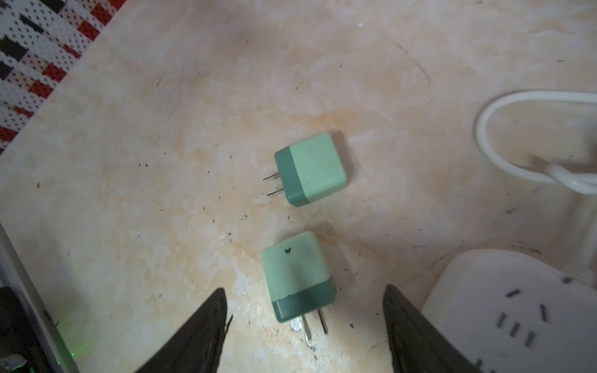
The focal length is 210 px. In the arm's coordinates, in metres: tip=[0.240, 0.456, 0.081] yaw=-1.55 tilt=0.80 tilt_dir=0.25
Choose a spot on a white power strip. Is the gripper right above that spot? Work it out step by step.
White power strip: pixel (517, 310)
Going straight down, the gripper lands at: (313, 287)
Gap right in the image ~ 0.105 m
Gap up in the image ~ -0.007 m
Image right, in the arm's axes = (cos(yaw), sin(yaw)) = (cos(-1.55), sin(-1.55)) = (0.021, -1.000)
Image up, in the arm's axes = (-sin(yaw), cos(yaw)) = (1.000, 0.021)
Move = gap right * image right + gap up * image up = 0.105 * (0.021, -1.000) + (-0.007) * (1.000, 0.021) = (-0.005, -0.105) m
Goal = tip + move = (0.240, 0.456) + (-0.005, -0.105) = (0.235, 0.351) m
Length of the move = sqrt((-0.005)**2 + (-0.105)**2) = 0.105 m
Lined up (within 0.02 m)? 0.105 >= 0.02, so no
